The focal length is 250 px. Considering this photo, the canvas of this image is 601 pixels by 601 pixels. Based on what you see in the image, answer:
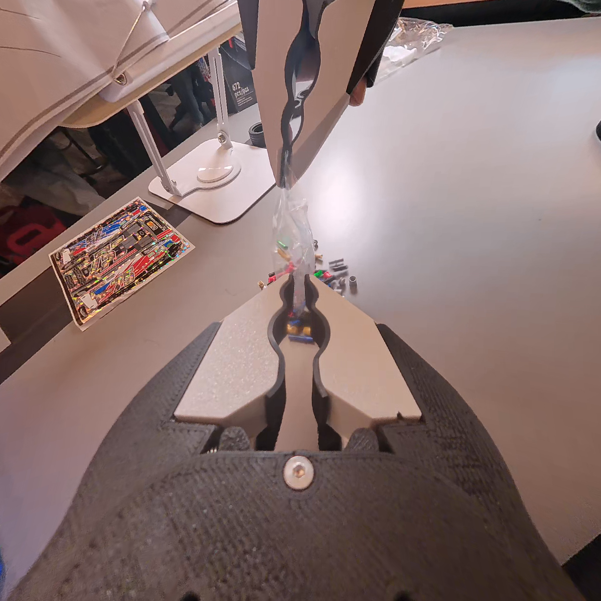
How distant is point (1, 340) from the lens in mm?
313

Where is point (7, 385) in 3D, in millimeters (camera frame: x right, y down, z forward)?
(-318, 92, 274)

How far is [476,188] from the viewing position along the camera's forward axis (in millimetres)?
291

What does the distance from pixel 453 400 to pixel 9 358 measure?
17.53 inches

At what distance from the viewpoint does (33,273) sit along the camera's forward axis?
1.223 ft

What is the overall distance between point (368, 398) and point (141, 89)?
1.142ft

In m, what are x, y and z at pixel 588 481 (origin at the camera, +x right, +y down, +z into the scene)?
(0.172, 0.108, 0.151)

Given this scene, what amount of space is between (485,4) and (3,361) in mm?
1010

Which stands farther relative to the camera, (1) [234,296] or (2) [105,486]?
(1) [234,296]

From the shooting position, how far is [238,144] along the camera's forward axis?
452 mm

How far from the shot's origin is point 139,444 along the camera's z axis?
58 mm

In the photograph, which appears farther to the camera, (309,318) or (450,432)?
(309,318)

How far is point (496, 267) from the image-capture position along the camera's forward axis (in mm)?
234

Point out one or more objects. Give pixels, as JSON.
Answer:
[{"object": "clear bag", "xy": [291, 234]}]

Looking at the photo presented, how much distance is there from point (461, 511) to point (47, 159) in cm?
217.6

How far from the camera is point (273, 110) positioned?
0.507 ft

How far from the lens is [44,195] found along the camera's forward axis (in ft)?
4.644
